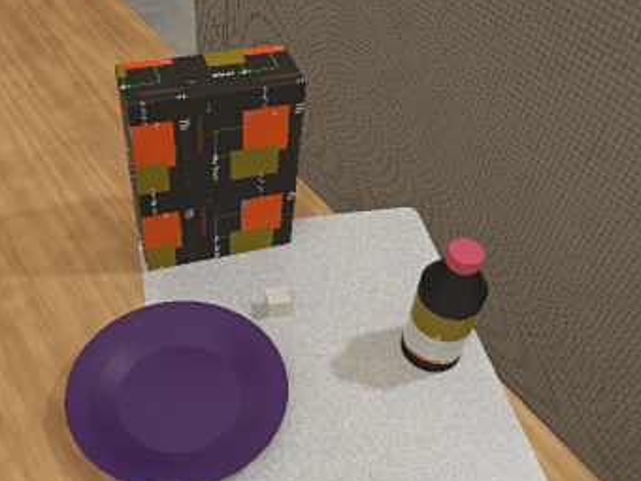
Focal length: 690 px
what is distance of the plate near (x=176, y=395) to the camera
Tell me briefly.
613 mm.

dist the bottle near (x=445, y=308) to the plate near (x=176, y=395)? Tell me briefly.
Roughly 252 mm in a straight line.

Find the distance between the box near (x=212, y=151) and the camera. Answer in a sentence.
I'd estimate 636 mm.

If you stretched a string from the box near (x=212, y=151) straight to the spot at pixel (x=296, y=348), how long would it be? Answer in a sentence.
My estimate is 203 mm.

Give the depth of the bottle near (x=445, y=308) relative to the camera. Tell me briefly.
Roughly 598 mm.

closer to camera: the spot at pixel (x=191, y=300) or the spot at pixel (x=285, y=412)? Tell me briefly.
The spot at pixel (x=285, y=412), it seems.

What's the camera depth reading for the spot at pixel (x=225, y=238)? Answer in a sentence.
That's 723 mm.

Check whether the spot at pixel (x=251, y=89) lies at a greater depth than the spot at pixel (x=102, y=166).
Nope.

